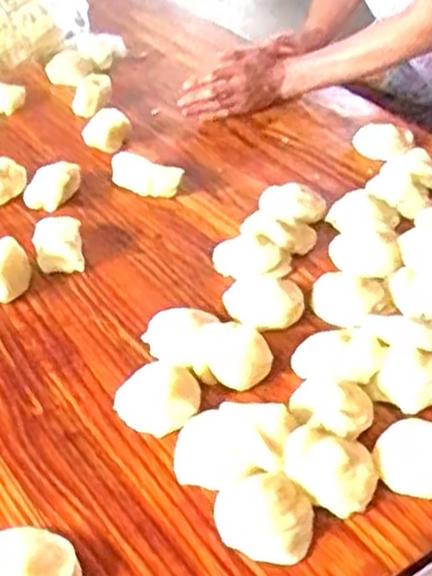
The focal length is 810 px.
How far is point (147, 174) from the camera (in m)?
1.08
